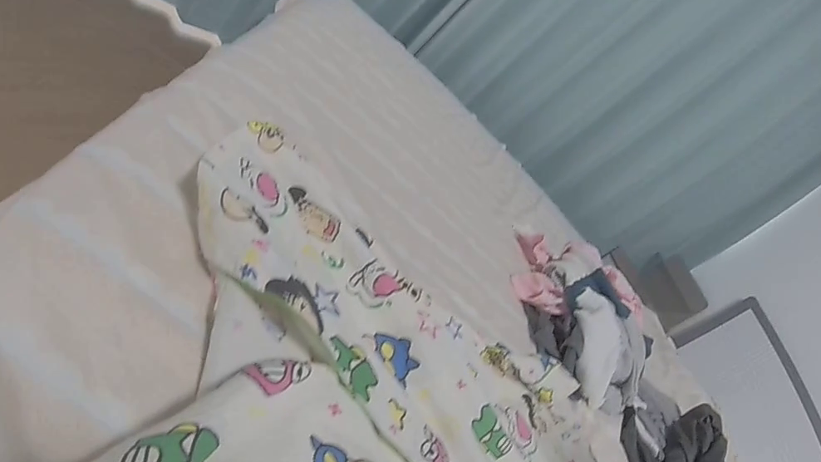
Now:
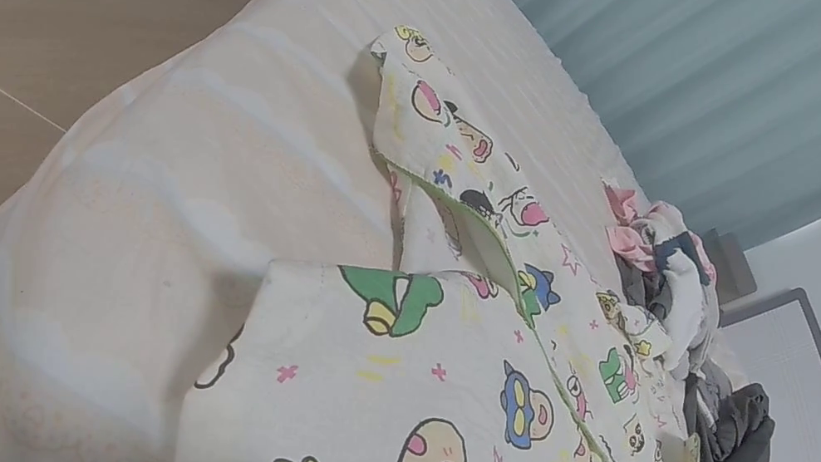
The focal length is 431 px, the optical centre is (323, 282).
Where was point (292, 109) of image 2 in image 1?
[113, 225]
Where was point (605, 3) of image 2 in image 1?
[516, 53]
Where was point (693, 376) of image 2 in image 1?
[630, 408]
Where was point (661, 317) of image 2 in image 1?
[569, 359]
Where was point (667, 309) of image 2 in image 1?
[579, 350]
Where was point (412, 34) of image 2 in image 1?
[266, 126]
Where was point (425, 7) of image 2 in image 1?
[300, 91]
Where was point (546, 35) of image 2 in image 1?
[461, 90]
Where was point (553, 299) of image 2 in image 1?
[412, 365]
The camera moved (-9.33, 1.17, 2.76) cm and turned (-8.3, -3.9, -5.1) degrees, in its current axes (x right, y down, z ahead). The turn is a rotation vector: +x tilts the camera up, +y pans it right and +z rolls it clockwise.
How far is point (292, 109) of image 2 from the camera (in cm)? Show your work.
In image 1: (113, 225)
Lens distortion: too large to triangulate
Estimated depth ~ 22.7 cm
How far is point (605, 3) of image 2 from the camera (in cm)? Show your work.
In image 1: (516, 53)
Lens distortion: too large to triangulate
Estimated depth ~ 102.9 cm
